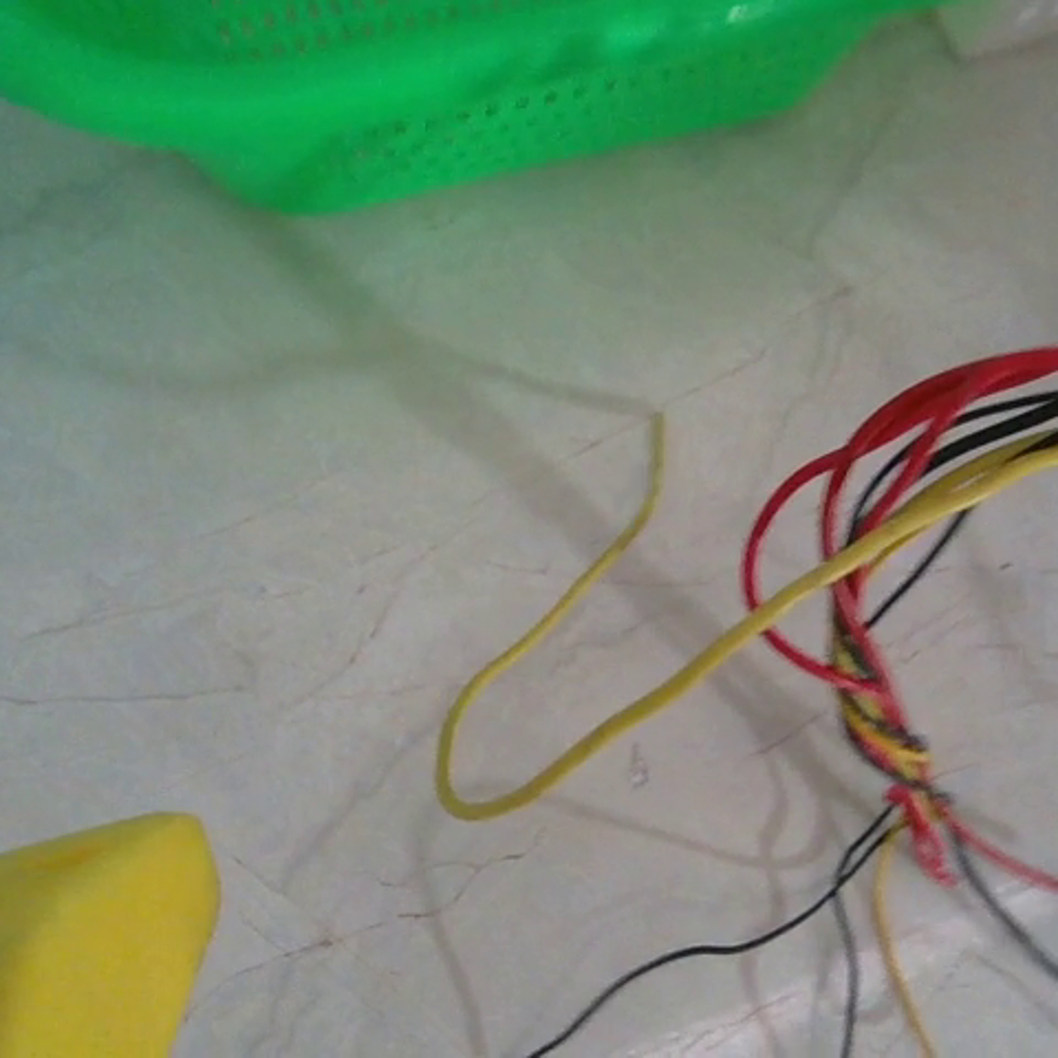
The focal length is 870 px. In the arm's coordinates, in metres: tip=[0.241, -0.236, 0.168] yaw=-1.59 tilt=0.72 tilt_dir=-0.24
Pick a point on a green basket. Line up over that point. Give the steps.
Green basket: at (316, 104)
Where the gripper would land: (540, 795)
Offset right in the picture ≈ -0.051 m
Offset up in the picture ≈ 0.124 m
Picture right, in the arm's axes = (cos(yaw), sin(yaw)) = (cos(-1.59), sin(-1.59)) = (-0.019, -1.000)
Picture up, in the arm's axes = (-sin(yaw), cos(yaw)) = (1.000, -0.019)
Move = offset right × picture right + offset up × picture up = -0.051 × (-0.019, -1.000) + 0.124 × (1.000, -0.019) = (0.125, 0.049) m
New position = tip + move = (0.241, -0.236) + (0.125, 0.049) = (0.366, -0.187) m
Length of the move = √(0.125² + 0.049²) = 0.134 m
Lined up before the move (within 0.02 m)? 0.134 ≥ 0.02, so no
